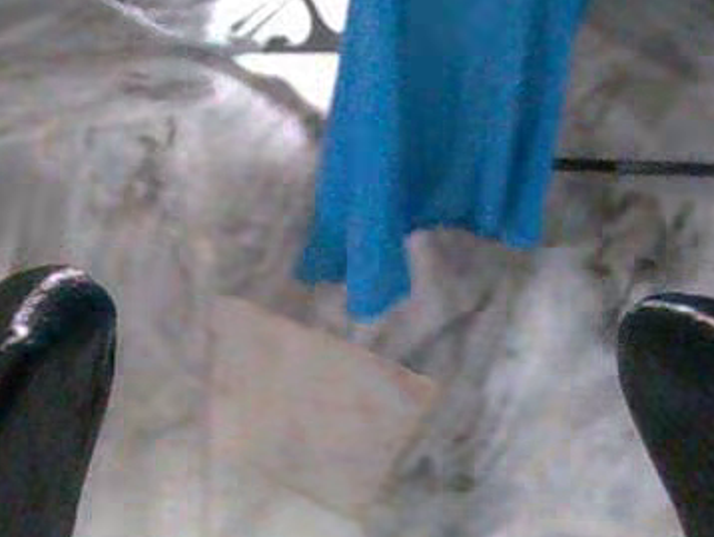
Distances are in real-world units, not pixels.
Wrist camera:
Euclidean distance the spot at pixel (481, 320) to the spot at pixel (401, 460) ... 0.21 meters.
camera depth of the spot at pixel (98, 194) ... 1.19 meters.
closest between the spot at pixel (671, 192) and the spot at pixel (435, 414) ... The spot at pixel (435, 414).
